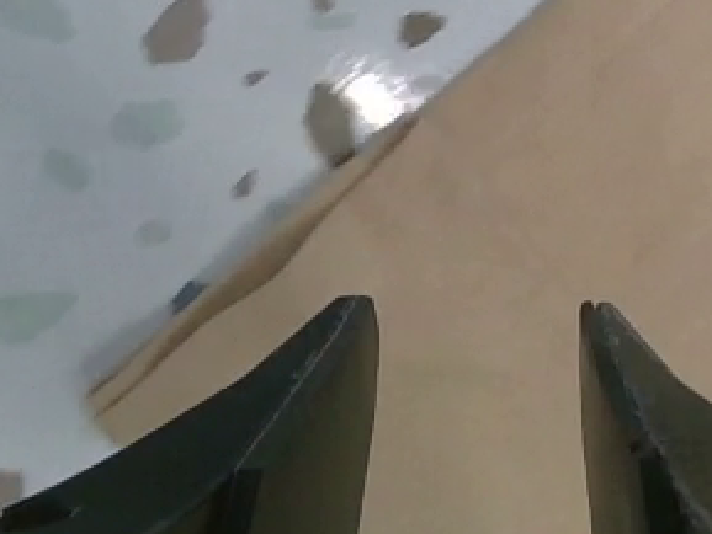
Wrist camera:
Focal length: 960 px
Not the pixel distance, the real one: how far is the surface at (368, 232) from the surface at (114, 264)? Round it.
6 centimetres
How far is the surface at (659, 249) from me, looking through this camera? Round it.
27 centimetres
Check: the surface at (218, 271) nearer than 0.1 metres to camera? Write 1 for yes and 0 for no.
0
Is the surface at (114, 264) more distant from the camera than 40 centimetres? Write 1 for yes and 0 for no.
0
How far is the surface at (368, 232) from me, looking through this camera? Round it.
25 centimetres
